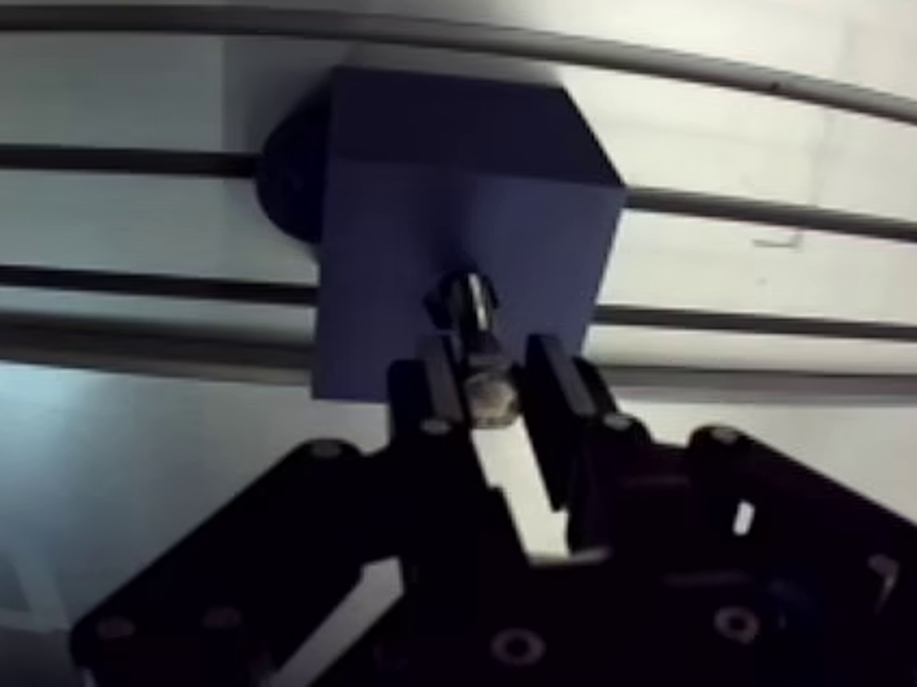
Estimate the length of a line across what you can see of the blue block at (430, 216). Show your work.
Real size ≈ 8.0 cm
Endpoints: (311, 247), (614, 170)
Apparent size = √((614 - 311)² + (247 - 170)²) = 313 px
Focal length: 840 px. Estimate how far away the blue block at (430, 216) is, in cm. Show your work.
Distance = focal length × real size / apparent size = 840 × 8.0 / 313 = 21.5 cm
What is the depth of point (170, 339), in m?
0.313
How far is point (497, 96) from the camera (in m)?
0.239
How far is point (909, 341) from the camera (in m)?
0.311
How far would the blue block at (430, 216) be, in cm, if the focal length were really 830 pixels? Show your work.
Distance = focal length × real size / apparent size = 830 × 8.0 / 313 = 21.2 cm
